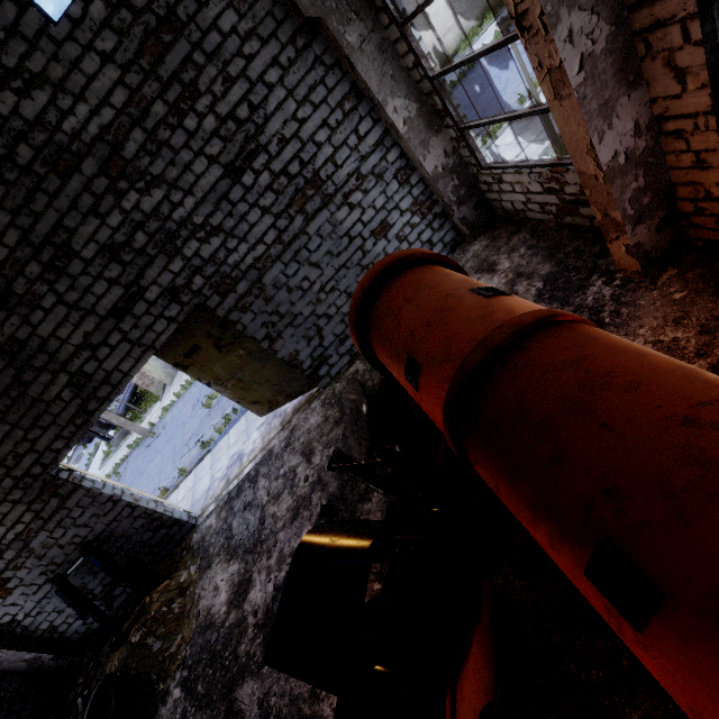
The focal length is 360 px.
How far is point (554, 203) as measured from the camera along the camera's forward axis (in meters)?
6.90

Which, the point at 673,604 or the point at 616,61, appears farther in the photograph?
the point at 616,61

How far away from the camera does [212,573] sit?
28.6ft

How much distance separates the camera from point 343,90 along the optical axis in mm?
7121

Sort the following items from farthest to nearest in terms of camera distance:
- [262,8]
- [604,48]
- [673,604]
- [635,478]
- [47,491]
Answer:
1. [47,491]
2. [262,8]
3. [604,48]
4. [635,478]
5. [673,604]

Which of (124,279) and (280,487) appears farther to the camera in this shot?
(280,487)

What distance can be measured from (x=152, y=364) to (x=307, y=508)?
71.2 feet

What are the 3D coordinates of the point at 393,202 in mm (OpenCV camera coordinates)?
(797, -3648, 8367)

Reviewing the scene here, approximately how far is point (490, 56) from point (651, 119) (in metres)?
18.9

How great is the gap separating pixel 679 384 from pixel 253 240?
7.44 m

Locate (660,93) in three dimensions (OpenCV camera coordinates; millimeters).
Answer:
(3336, -2949, 3990)

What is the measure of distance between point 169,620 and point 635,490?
10.2 m

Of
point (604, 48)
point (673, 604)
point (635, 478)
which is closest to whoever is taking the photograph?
point (673, 604)

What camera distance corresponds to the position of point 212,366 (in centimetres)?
992

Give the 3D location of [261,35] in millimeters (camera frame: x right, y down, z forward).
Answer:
(-1744, -5751, 6379)

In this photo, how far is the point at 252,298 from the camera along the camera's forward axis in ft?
27.1

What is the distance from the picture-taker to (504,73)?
606 inches

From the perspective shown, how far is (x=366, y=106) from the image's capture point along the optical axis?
7363 mm

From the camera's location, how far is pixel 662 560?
6.86 ft

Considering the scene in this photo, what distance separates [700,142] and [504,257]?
3840 mm

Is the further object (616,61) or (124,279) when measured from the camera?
(124,279)

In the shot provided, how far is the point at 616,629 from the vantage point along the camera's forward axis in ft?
8.26

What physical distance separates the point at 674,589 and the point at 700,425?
99 cm
